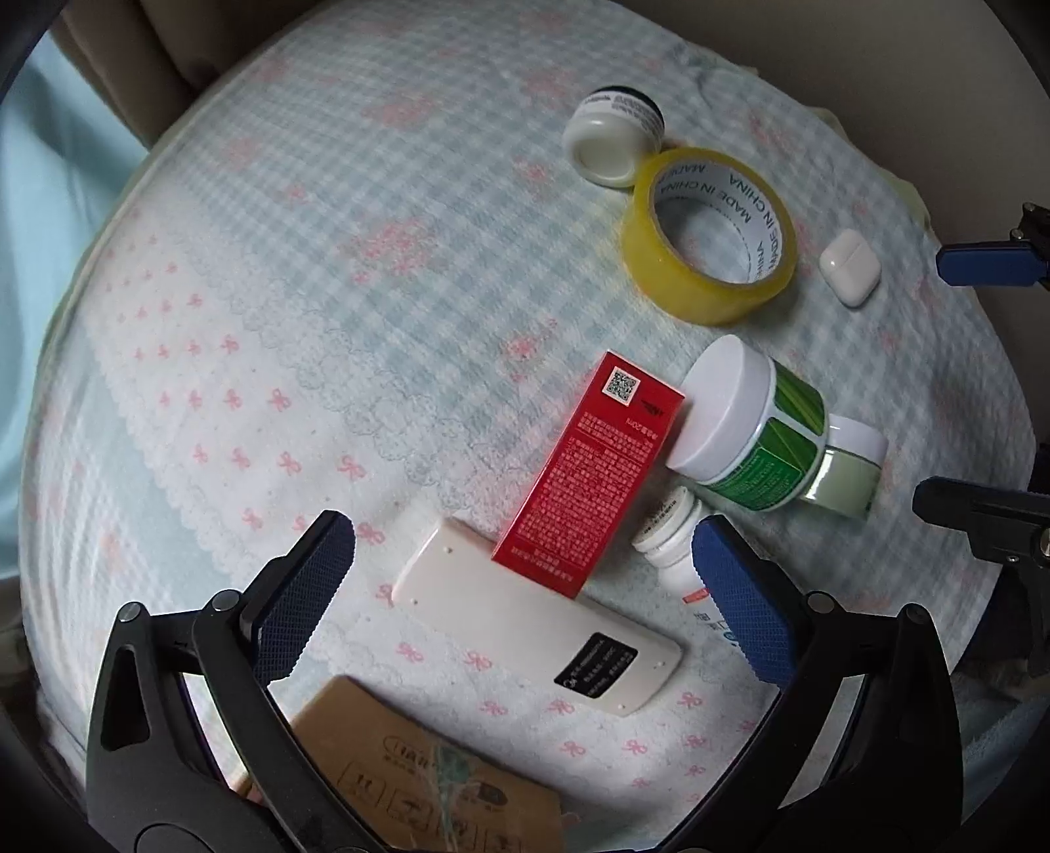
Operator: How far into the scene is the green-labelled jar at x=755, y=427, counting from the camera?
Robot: 14.6 cm.
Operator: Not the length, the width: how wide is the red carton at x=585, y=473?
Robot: 4.1 cm.
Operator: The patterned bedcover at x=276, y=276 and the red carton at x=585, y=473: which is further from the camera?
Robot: The patterned bedcover.
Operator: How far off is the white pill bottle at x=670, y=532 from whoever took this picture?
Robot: 17.9 cm.
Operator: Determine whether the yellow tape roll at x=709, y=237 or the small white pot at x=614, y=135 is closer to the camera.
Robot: The small white pot.
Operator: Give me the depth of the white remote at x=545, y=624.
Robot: 19.5 cm.
